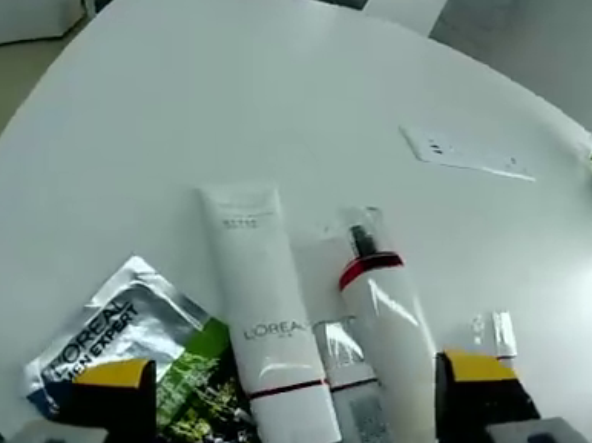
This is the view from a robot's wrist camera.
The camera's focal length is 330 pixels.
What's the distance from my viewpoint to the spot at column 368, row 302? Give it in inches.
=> Somewhere near 7.2 inches.
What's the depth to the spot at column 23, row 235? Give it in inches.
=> The camera is 6.7 inches from the spot at column 23, row 235.
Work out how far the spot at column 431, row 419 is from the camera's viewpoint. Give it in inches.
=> About 5.6 inches.
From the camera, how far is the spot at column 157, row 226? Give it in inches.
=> It's roughly 8.3 inches from the lens.
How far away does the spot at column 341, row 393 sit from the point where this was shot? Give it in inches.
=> It's roughly 5.9 inches from the lens.
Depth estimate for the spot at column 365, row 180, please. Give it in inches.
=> Looks like 11.8 inches.
